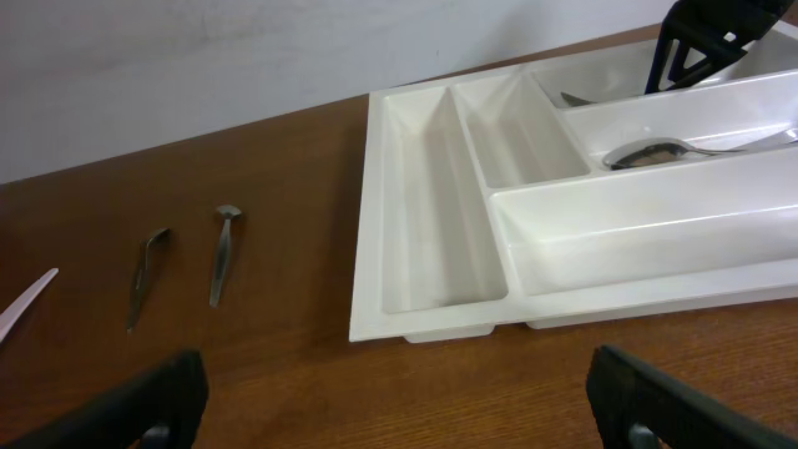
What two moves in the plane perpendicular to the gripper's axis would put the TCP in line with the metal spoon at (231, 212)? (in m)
0.172 m to the left, then 0.096 m down
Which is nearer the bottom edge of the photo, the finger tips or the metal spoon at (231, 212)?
The finger tips
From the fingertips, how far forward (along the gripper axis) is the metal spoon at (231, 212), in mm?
About 302 mm
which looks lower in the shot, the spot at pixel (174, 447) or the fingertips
The spot at pixel (174, 447)
